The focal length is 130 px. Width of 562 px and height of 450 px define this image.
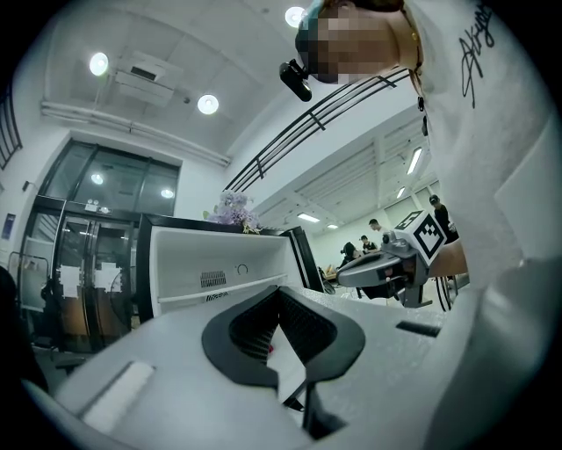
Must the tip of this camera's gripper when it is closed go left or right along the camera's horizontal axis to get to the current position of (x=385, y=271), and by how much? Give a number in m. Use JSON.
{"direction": "right", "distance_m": 0.147}

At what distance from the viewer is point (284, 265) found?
438 millimetres

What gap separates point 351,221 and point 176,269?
6.625 meters

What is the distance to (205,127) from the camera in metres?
3.142

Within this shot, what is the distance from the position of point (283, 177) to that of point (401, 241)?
91.46 inches

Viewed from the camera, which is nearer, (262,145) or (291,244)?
(291,244)

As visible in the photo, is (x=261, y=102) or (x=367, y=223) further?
(x=367, y=223)

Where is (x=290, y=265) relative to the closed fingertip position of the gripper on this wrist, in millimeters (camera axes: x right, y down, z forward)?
(24, 89, 316)

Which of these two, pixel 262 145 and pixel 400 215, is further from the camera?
pixel 400 215

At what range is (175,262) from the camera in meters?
0.327

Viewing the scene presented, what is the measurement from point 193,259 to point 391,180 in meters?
4.644

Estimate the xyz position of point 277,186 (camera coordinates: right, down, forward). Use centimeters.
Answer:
(-4.6, -65.8, 238.1)

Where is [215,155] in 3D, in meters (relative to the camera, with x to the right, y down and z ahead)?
(-2.097, -2.189, 3.788)

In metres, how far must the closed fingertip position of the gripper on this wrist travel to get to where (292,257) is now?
0.329

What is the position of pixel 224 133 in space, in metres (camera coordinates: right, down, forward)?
(-1.732, -2.773, 3.480)

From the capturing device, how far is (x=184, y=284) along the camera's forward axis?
324mm

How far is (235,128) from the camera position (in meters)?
3.437

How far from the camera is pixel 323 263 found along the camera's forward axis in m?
5.876

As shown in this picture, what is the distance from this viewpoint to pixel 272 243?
0.430m

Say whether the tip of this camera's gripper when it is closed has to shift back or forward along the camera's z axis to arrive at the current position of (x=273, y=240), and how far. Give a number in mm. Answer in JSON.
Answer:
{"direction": "forward", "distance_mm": 302}

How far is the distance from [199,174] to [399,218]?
308.51 inches

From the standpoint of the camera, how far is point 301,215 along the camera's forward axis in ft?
12.390

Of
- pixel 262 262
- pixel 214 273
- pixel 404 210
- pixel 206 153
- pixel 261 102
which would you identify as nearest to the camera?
pixel 214 273

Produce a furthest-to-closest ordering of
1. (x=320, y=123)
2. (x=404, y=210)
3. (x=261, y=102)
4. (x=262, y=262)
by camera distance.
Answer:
(x=404, y=210) > (x=261, y=102) > (x=320, y=123) > (x=262, y=262)

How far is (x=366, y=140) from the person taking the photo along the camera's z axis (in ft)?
5.252

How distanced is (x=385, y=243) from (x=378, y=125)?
7.014 feet

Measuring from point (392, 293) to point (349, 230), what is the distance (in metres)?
6.352
